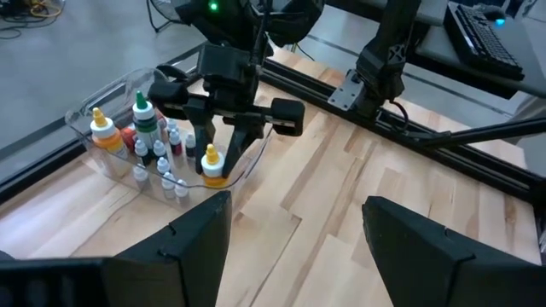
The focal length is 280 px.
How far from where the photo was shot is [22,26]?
2218 millimetres

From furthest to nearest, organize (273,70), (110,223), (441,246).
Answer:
(273,70), (110,223), (441,246)

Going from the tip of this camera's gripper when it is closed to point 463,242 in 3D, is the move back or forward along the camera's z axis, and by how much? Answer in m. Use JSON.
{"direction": "back", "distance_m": 0.042}

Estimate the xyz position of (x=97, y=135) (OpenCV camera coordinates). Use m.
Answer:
(-0.232, -0.027, 0.357)

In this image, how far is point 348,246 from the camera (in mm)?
410

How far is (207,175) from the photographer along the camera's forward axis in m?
0.32

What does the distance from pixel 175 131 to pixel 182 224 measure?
0.40 meters

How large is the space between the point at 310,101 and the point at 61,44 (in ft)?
7.99

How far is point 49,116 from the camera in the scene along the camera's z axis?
1.64 m

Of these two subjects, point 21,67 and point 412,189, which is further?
point 21,67

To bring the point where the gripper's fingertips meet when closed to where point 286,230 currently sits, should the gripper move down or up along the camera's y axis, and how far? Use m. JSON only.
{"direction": "down", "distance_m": 0.092}

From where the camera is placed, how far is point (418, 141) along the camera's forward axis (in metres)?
0.56

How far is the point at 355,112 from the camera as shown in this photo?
609 mm

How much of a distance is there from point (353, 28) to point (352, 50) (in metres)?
0.55

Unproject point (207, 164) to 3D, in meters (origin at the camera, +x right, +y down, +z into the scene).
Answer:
(-0.077, 0.009, 0.316)

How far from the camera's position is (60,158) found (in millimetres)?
423

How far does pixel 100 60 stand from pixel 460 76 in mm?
2337

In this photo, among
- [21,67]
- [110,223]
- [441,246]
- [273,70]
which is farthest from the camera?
[21,67]

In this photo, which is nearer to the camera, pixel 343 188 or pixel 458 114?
pixel 343 188

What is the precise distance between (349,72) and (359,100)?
5.52 inches

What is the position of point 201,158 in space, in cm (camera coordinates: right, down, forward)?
(-8.5, 0.3, 32.0)

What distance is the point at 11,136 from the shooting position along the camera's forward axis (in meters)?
1.50

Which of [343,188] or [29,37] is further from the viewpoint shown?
[29,37]

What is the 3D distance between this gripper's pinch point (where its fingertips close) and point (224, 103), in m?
0.25

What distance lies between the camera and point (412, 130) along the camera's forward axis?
23.63 inches

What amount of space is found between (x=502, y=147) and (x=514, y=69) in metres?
0.25

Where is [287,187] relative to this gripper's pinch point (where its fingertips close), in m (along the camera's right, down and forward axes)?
(0.010, 0.033, 0.357)
